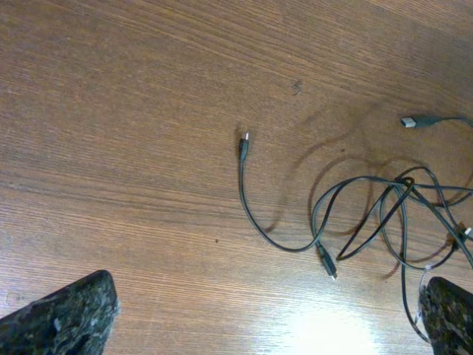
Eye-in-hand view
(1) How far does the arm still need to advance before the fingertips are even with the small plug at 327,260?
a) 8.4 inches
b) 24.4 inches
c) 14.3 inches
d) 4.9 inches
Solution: a)
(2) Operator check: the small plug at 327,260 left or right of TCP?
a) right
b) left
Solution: a)
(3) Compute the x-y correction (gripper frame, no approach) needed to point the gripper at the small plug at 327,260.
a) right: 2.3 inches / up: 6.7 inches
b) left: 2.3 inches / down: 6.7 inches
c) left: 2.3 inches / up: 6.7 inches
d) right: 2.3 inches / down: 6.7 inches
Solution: d)
